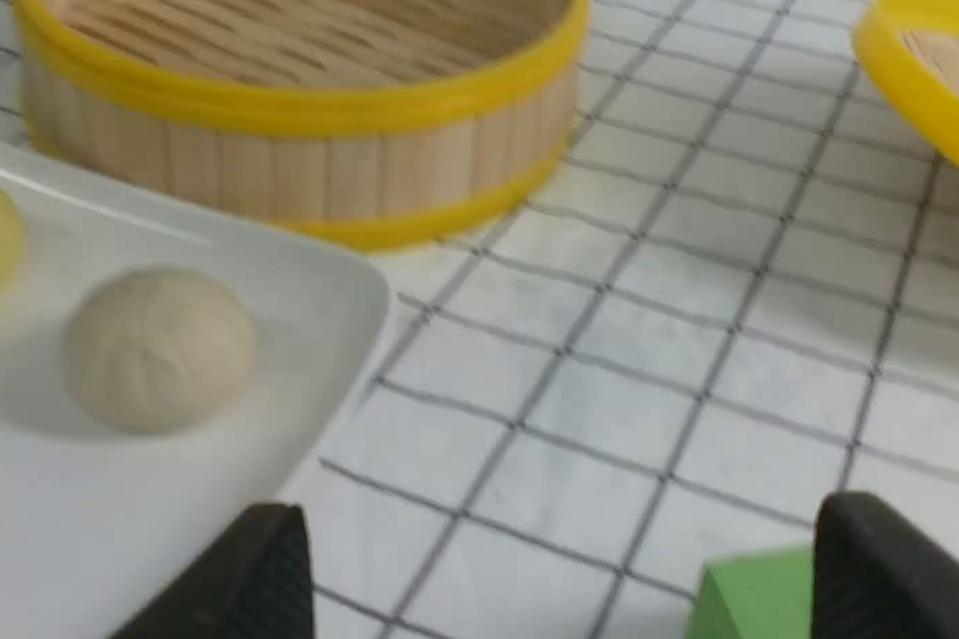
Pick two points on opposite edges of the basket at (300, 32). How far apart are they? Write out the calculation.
Actual size ≈ 20.2 cm
Opposite edges: (17, 19), (574, 87)
Size in pixels = sqrt((574 - 17)^2 + (87 - 19)^2) = 561 px
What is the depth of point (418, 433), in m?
0.367
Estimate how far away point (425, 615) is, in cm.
31.3
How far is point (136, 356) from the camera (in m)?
0.337
